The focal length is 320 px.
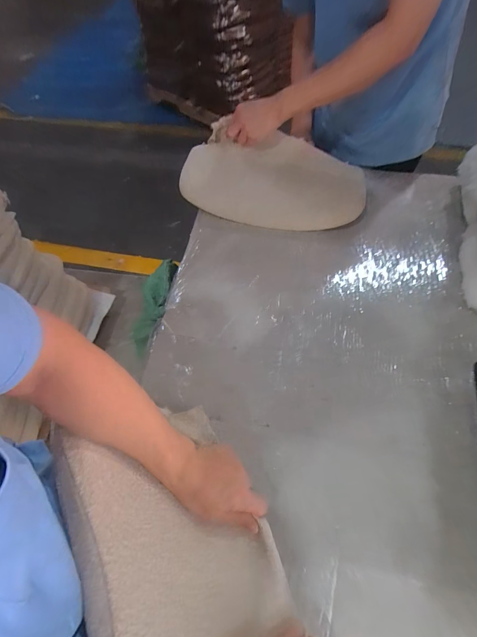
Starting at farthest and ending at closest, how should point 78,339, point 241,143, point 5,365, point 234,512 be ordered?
point 241,143
point 234,512
point 78,339
point 5,365

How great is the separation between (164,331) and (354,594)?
0.512 meters

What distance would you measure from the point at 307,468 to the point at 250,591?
181 millimetres

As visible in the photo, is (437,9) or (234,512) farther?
(437,9)

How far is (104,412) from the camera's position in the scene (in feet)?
1.155

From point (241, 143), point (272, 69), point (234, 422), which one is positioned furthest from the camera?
point (272, 69)

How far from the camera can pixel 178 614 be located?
1.073ft

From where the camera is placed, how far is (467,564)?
43.9 centimetres

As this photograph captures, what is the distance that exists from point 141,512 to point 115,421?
109 mm

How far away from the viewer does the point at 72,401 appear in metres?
0.338

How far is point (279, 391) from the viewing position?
0.576m

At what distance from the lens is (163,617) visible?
31.0 cm

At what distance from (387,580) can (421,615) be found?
5.1 cm

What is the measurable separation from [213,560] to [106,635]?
0.152m

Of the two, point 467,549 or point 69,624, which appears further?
point 467,549

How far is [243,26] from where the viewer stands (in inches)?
66.23

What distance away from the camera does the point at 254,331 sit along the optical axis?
0.641 metres

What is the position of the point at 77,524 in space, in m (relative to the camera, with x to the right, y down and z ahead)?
(-0.158, 0.201, 0.310)

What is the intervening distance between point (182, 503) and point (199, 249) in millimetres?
523

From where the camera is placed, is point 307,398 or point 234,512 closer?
point 234,512

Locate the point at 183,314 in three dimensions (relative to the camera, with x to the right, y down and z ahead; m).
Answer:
(-0.115, -0.009, 0.665)

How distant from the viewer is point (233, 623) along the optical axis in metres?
0.364

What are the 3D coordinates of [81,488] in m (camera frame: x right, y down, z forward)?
(-0.163, 0.176, 0.327)
